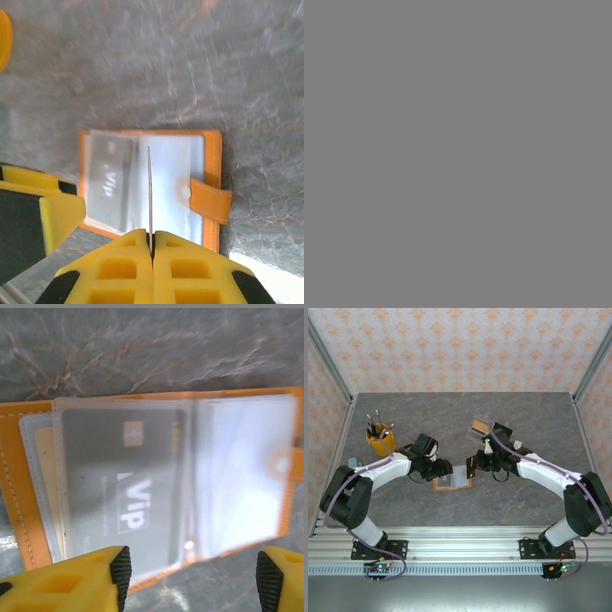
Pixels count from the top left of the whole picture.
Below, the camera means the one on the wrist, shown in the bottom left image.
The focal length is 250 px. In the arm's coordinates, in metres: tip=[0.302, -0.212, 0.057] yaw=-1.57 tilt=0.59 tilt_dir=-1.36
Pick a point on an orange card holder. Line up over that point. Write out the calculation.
Orange card holder: pixel (13, 483)
Going straight down, the gripper lands at: (150, 513)
Error right in the picture ≈ -0.052 m
Error up in the picture ≈ 0.027 m
Picture right, in the arm's axes = (cos(yaw), sin(yaw)) = (cos(-1.57), sin(-1.57)) = (0.001, -1.000)
Picture up, in the arm's axes = (-sin(yaw), cos(yaw)) = (1.000, 0.001)
Move = error right * picture right + error up * picture up = -0.052 * (0.001, -1.000) + 0.027 * (1.000, 0.001) = (0.027, 0.052) m
Target = tip + move = (0.302, -0.212) + (0.027, 0.052) = (0.329, -0.160) m
Distance to move = sqrt(0.027^2 + 0.052^2) = 0.059 m
Lined up already (within 0.02 m)? 0.059 >= 0.02, so no
